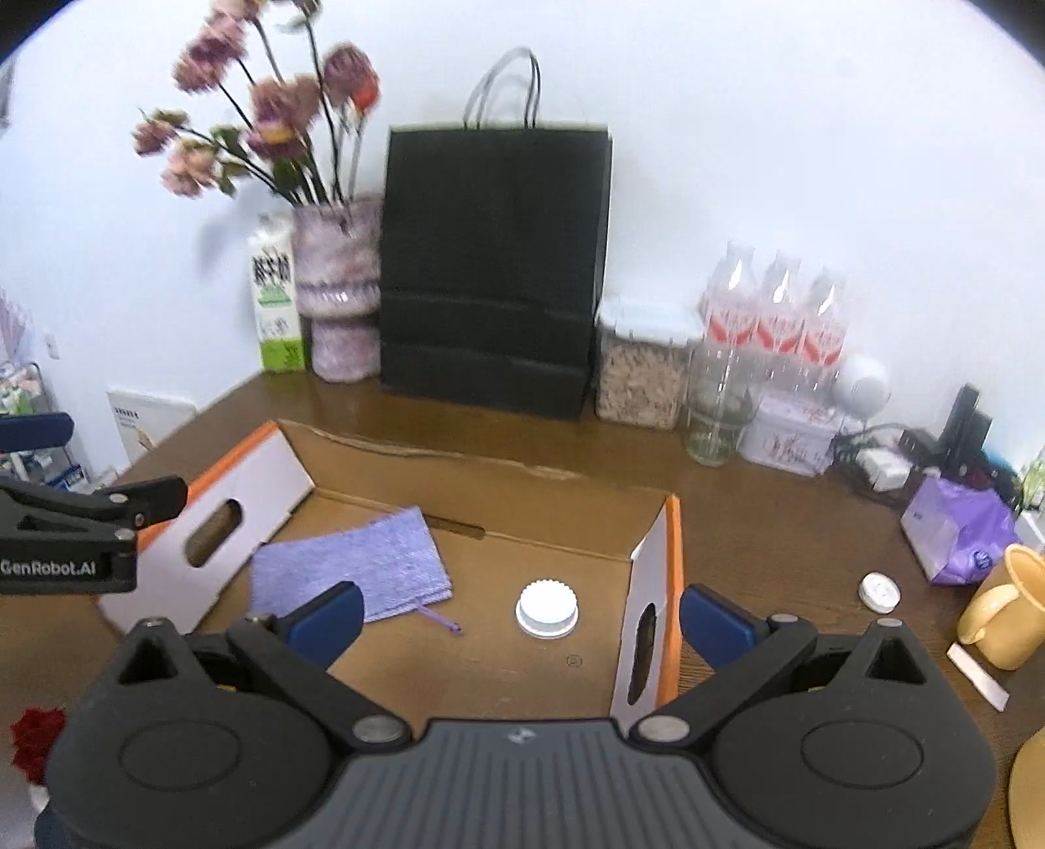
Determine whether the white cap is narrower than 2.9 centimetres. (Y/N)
N
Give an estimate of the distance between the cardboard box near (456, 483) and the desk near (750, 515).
around 27.9 centimetres
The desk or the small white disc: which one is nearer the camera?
the small white disc
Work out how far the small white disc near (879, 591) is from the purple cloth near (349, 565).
around 44.3 centimetres
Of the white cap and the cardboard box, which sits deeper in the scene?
the cardboard box
